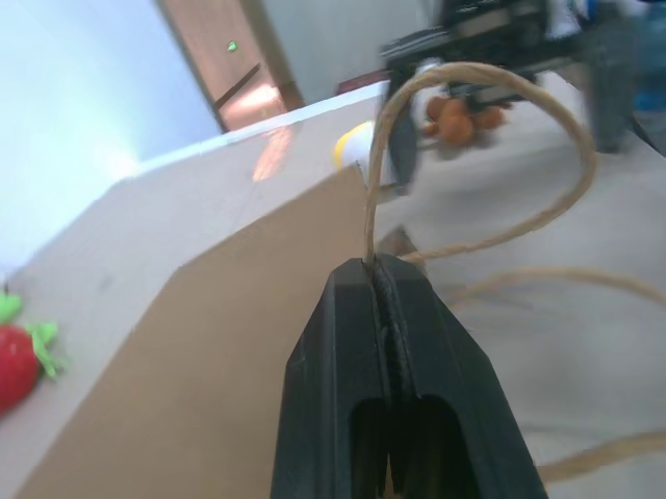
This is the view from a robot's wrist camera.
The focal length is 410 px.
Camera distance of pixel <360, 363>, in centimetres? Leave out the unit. 6.1
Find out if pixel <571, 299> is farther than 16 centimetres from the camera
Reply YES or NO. YES
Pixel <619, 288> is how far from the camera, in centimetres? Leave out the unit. 21.5
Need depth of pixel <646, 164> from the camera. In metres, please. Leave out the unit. 0.281
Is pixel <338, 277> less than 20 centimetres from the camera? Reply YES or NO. YES
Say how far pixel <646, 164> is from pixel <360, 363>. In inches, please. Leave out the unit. 12.4
